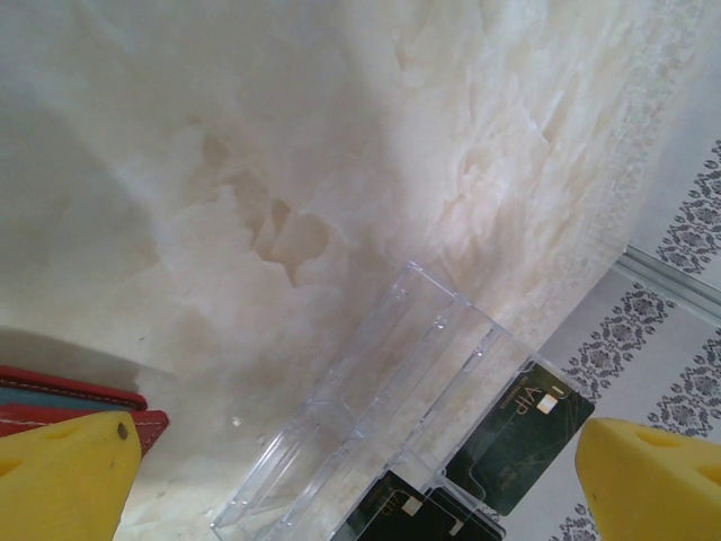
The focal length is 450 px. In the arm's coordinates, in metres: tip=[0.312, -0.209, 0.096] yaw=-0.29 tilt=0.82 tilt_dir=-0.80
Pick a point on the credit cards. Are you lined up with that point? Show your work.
Credit cards: at (519, 434)
Spot straight below the gripper: (173, 240)
Offset right in the picture ≈ 0.127 m
Offset up in the picture ≈ -0.177 m
Picture right, in the arm's axes = (cos(yaw), sin(yaw)) = (cos(-0.29), sin(-0.29)) = (0.958, -0.286)
Picture up, in the arm's axes = (-sin(yaw), cos(yaw)) = (0.286, 0.958)
Move = offset right × picture right + offset up × picture up = 0.127 × (0.958, -0.286) + (-0.177) × (0.286, 0.958) = (0.071, -0.206) m
New position = tip + move = (0.312, -0.209) + (0.071, -0.206) = (0.383, -0.415) m
Length of the move = √(0.071² + (-0.206)²) = 0.218 m
Lined up (within 0.02 m)? 0.218 ≥ 0.02, so no
